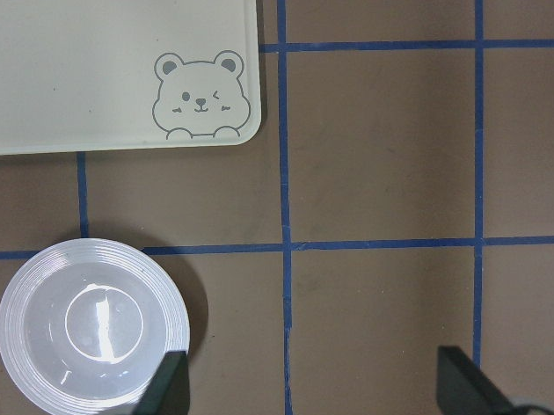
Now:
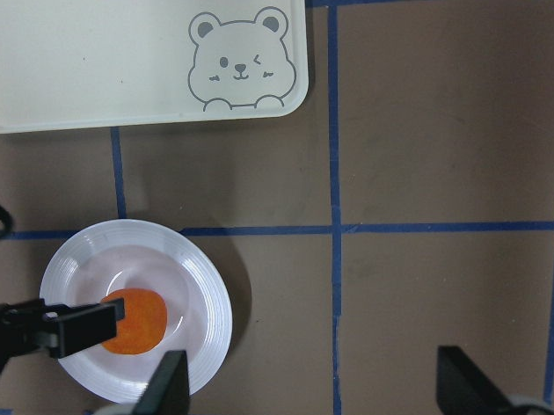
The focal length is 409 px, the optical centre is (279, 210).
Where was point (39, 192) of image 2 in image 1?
[2, 214]
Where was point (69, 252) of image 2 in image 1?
[30, 271]
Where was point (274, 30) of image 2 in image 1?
[231, 70]
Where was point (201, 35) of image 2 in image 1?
[166, 72]
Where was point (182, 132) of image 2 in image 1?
[145, 158]
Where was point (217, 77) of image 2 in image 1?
[179, 109]
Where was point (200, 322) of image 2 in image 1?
[159, 337]
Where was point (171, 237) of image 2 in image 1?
[132, 255]
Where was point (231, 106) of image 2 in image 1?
[192, 135]
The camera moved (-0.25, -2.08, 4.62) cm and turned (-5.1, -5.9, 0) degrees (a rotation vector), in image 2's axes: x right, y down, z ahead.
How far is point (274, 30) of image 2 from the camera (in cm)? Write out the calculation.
In image 1: (231, 70)
Lens distortion: small
With the camera's turn undone = (231, 70) rotated by (5.1, 5.9, 0) degrees = (272, 29)
Shift in x = 272 - 274 = -2 px, too small to triangulate
Depth by eye: about 42.5 cm
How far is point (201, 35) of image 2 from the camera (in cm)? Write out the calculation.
In image 1: (166, 72)
Lens distortion: small
With the camera's turn undone = (166, 72) rotated by (5.1, 5.9, 0) degrees = (207, 34)
Shift in x = 207 - 201 = 6 px, too small to triangulate
Depth by eye: about 43.2 cm
